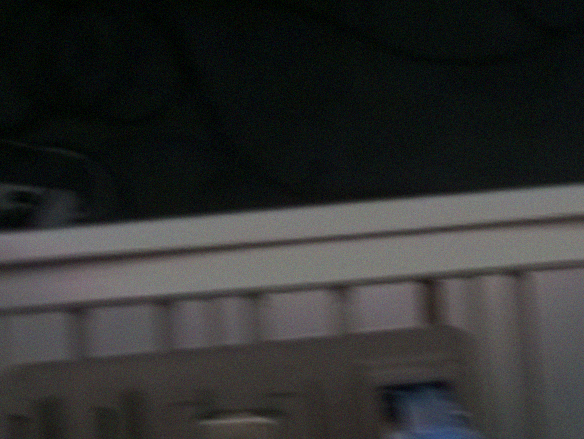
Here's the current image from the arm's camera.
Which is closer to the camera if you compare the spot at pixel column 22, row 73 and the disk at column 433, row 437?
The disk at column 433, row 437

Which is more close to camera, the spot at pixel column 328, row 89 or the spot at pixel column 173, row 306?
The spot at pixel column 173, row 306

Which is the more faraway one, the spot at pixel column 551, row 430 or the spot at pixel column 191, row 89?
The spot at pixel column 191, row 89

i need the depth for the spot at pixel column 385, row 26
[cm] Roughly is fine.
117 centimetres

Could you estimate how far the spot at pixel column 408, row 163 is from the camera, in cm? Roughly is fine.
115 centimetres

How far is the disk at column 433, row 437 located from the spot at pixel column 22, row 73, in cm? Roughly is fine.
116 centimetres

